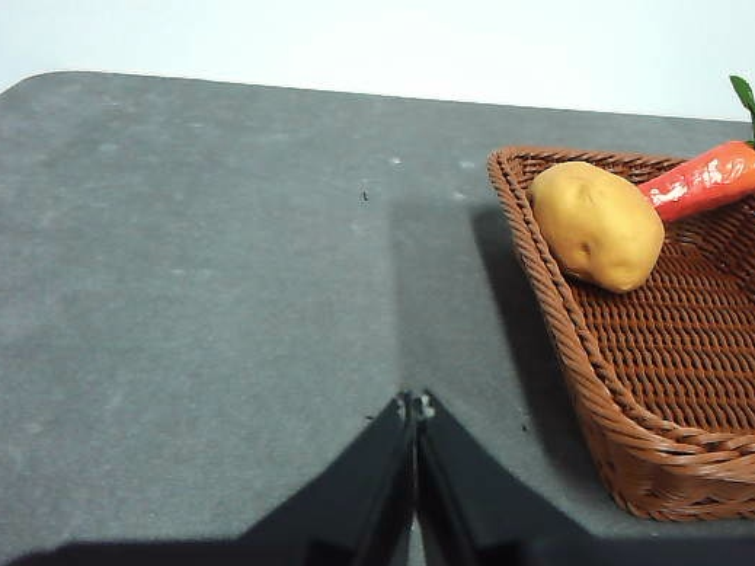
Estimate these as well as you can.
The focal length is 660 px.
If the arm on the image's right takes whichever of the two is further right, which does it take, the round yellow-brown fruit at (x=600, y=226) or the orange carrot at (x=726, y=172)?
a) the orange carrot
b) the round yellow-brown fruit
a
Horizontally in the camera view, the space between the round yellow-brown fruit at (x=600, y=226) and the orange carrot at (x=726, y=172) lies on which side of the orange carrot at (x=726, y=172), right or left?
a) right
b) left
b
